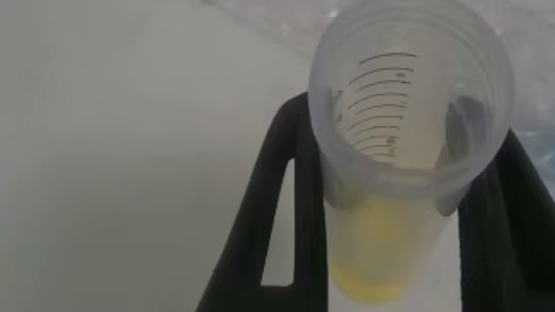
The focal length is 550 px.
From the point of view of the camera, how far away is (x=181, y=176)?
28.6cm

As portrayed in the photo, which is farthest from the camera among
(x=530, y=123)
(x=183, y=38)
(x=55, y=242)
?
(x=183, y=38)

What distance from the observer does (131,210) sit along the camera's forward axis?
0.284 m

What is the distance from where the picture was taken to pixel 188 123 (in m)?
0.294

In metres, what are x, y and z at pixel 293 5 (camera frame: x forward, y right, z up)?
(0.298, 0.009, 0.081)

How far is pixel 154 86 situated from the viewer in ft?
1.000

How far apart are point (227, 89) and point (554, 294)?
23.8cm

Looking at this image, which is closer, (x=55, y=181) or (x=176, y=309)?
(x=176, y=309)

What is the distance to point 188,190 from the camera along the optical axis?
28.3cm

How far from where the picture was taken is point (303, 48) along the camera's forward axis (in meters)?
0.295

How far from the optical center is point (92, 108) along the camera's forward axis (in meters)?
0.307

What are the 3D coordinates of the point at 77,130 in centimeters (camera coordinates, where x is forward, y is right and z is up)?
(30.4, -10.4, 1.4)

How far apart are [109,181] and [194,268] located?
0.065 metres

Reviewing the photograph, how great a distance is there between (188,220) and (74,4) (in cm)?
15.0

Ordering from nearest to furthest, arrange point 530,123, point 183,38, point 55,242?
point 530,123
point 55,242
point 183,38

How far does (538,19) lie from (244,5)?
6.12 inches

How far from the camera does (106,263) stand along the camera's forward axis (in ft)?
0.910

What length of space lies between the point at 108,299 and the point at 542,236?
0.230 meters

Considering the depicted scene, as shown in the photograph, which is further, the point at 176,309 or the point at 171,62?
the point at 171,62

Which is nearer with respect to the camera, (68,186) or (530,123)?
(530,123)

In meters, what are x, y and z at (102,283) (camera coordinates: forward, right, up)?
(0.275, -0.082, -0.060)

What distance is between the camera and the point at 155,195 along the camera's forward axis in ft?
0.934

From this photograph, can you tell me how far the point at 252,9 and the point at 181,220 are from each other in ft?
0.396
